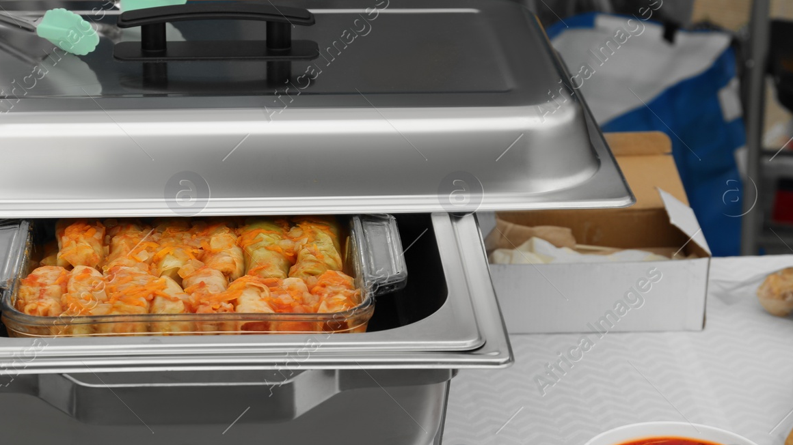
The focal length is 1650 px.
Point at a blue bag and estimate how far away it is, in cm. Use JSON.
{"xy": [668, 102], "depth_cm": 204.9}
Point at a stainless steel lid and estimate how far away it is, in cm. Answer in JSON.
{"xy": [217, 114], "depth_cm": 102.3}
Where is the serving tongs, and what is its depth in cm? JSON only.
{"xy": [63, 18], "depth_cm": 111.2}
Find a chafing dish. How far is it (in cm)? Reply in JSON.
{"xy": [204, 159], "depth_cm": 101.6}
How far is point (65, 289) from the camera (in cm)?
99.5
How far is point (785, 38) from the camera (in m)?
2.093
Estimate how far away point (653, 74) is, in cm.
204.7
